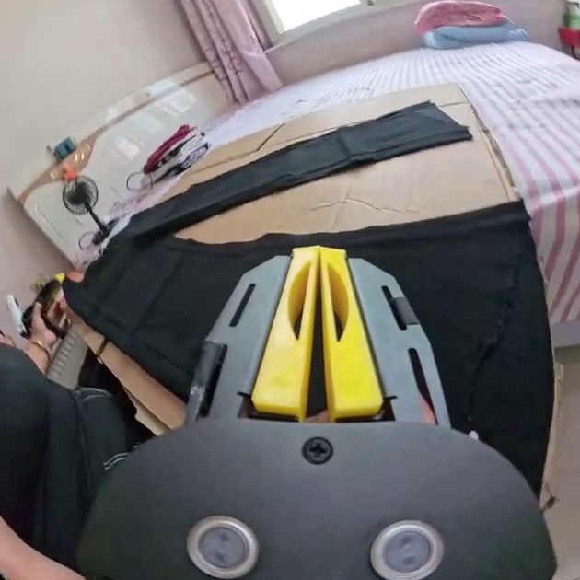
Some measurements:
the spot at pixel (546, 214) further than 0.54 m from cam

no

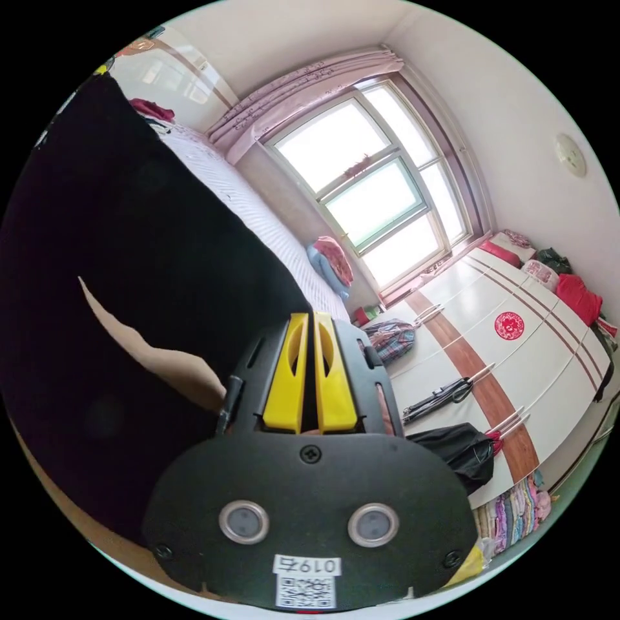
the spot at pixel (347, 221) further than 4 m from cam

no

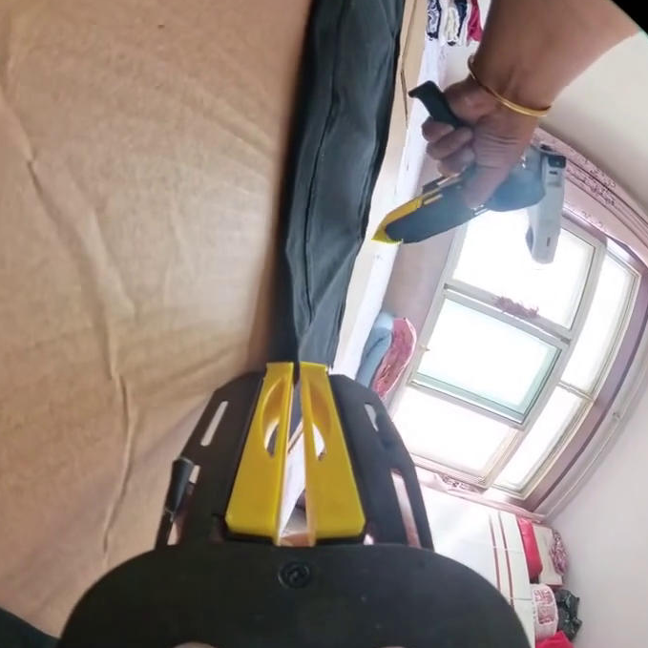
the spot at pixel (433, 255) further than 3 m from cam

no

